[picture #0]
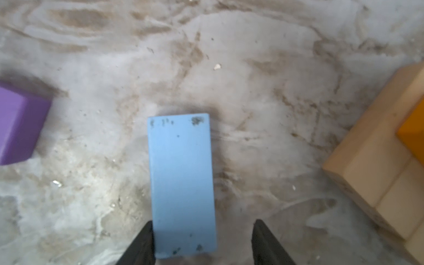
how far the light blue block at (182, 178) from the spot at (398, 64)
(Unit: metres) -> Roughly 0.140m in a straight line.
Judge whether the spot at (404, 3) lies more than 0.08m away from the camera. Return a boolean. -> True
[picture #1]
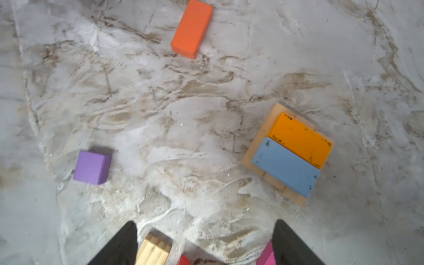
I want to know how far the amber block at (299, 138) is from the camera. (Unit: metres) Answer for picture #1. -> The depth is 0.191m.
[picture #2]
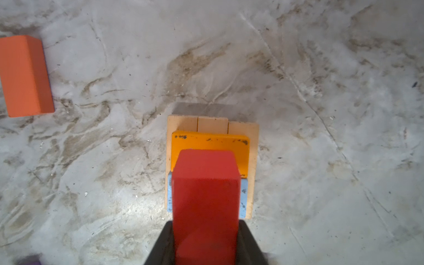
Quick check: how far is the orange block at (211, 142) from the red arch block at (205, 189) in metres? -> That's roughly 0.060m.
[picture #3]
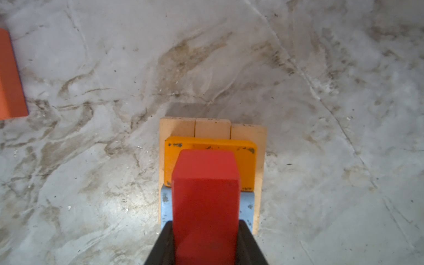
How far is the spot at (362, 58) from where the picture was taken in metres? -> That's 0.134m.
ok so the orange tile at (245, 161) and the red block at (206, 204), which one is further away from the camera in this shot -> The orange tile.
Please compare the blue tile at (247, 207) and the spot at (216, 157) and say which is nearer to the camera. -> The spot at (216, 157) is nearer.
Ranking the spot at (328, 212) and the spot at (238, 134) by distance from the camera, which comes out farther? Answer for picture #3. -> Probably the spot at (328, 212).
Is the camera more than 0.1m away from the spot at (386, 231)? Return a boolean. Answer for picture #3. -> True
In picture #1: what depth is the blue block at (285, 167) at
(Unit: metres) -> 0.187m, roughly.
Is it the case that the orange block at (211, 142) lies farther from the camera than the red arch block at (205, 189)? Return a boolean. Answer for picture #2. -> True
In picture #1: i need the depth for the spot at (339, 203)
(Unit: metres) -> Roughly 0.216m.
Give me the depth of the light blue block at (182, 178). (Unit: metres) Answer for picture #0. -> It's about 0.085m away.
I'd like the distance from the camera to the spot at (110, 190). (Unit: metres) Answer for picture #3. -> Around 0.151m.
